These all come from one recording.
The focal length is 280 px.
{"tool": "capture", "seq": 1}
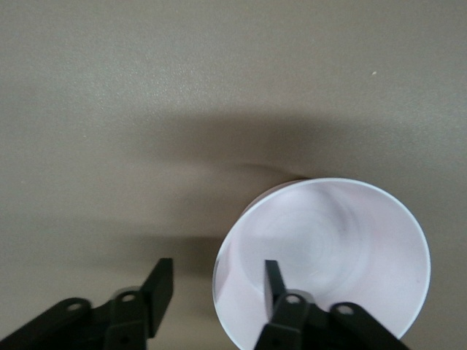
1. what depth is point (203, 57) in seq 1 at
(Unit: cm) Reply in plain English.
The depth is 17.0cm.
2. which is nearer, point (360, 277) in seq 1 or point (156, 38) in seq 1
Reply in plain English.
That would be point (156, 38) in seq 1.
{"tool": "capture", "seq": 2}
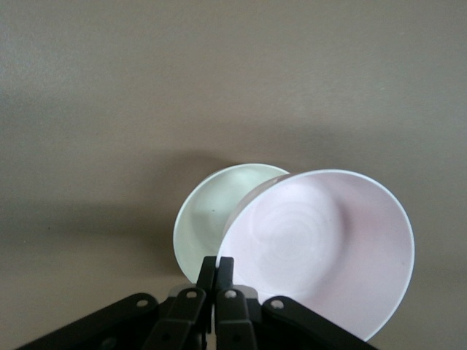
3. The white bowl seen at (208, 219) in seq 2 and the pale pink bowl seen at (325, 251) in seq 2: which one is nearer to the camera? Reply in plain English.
The pale pink bowl sits closer.
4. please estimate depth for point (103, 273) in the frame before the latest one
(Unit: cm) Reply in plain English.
The camera is 19.7cm from point (103, 273) in the frame before the latest one.
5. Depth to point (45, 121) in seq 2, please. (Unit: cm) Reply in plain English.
The camera is 21.5cm from point (45, 121) in seq 2.
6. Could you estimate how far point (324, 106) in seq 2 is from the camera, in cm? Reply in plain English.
It's roughly 25.6cm from the lens.
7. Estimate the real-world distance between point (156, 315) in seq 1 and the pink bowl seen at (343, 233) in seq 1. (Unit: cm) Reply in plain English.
It's about 13.0cm.
